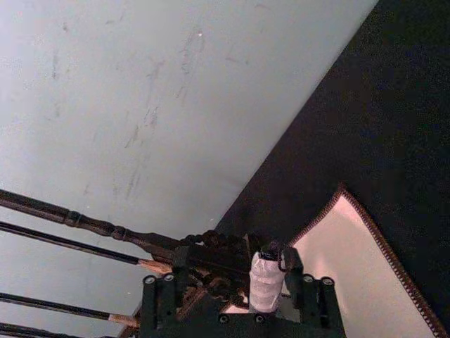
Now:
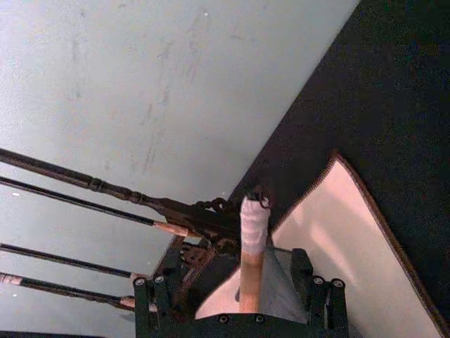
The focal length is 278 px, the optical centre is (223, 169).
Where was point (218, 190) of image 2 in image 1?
[206, 217]
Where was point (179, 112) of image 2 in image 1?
[168, 135]
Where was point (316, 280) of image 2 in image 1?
on the gripper
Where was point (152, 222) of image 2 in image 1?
[137, 261]
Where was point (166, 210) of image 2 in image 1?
[153, 247]
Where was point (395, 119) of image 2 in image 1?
[408, 153]
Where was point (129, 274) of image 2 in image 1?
[106, 315]
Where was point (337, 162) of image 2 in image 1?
[342, 197]
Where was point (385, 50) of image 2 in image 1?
[390, 79]
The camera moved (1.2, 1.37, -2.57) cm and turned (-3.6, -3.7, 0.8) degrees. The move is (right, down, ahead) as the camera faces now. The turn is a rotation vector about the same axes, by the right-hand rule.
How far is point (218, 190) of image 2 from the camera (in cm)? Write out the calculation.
Match in image 1: (206, 217)
Lens distortion: small
With the camera's turn undone = (206, 217) rotated by (3.6, 3.7, -0.8) degrees = (225, 199)
Shift in y = 199 - 190 = 9 px, too small to triangulate
Depth: about 51.0 cm
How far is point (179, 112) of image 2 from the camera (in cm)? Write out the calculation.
Match in image 1: (168, 135)
Lens distortion: small
With the camera's turn undone = (168, 135) rotated by (3.6, 3.7, -0.8) degrees = (185, 118)
Shift in x = 185 - 179 = 6 px, too small to triangulate
Depth: about 40.5 cm
